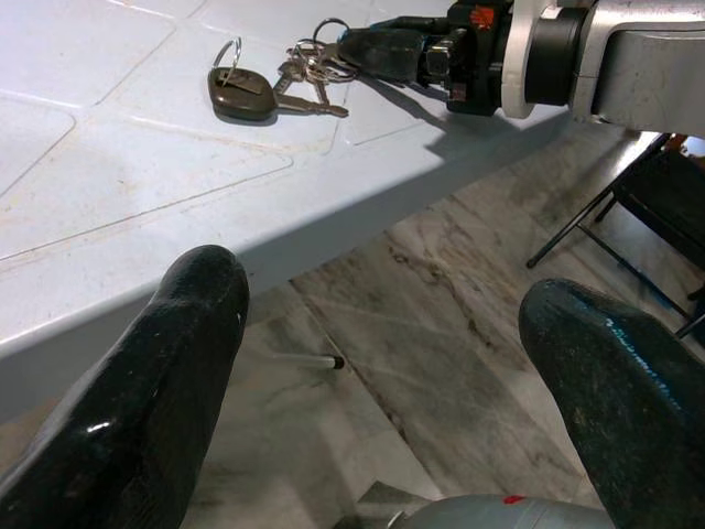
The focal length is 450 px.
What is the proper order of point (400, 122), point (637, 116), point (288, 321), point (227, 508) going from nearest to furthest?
point (637, 116) → point (400, 122) → point (227, 508) → point (288, 321)

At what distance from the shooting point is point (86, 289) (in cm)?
13.9

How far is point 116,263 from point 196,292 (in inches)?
3.37

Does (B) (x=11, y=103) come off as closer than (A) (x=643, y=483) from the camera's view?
No

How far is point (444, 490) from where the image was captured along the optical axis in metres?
0.876

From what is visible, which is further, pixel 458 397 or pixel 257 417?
pixel 458 397

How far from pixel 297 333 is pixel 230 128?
0.787 metres

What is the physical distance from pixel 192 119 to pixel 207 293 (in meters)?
0.162

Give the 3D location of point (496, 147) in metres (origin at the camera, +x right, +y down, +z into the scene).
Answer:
(0.089, -0.076, 0.288)

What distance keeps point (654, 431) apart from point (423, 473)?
91.3 centimetres

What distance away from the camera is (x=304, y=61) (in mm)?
280

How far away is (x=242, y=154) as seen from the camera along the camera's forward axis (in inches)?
8.06

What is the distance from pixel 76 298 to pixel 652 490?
0.489 feet

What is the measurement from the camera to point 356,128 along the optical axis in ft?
0.825

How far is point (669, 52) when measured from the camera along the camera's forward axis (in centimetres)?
19.6

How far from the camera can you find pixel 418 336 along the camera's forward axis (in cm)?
106.0

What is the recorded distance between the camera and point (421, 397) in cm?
97.1

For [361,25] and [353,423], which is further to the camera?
[353,423]

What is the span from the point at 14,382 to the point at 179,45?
0.205 meters

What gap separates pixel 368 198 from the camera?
220 millimetres

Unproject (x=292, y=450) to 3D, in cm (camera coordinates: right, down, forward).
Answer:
(-12.5, 35.2, 84.9)

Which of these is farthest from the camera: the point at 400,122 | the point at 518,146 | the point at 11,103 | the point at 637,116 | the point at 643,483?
the point at 518,146

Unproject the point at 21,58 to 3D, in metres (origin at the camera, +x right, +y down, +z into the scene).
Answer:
(-0.160, -0.098, 0.212)
